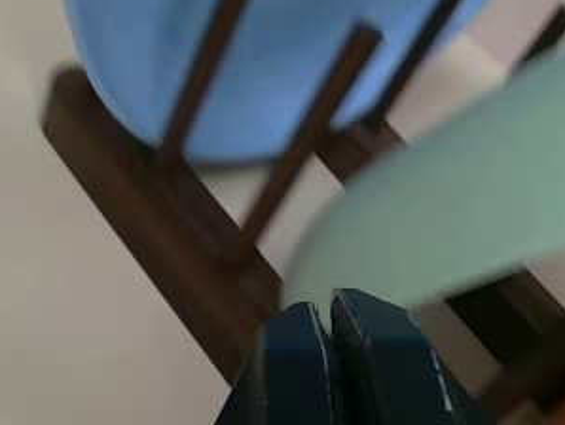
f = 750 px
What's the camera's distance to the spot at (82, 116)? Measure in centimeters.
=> 23.2 centimeters
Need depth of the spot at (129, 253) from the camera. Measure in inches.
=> 8.4 inches
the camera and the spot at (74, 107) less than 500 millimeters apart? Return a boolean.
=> true
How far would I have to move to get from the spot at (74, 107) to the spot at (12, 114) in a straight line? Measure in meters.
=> 0.020 meters
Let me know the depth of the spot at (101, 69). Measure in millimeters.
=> 202 millimeters
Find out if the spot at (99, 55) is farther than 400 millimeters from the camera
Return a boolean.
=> false
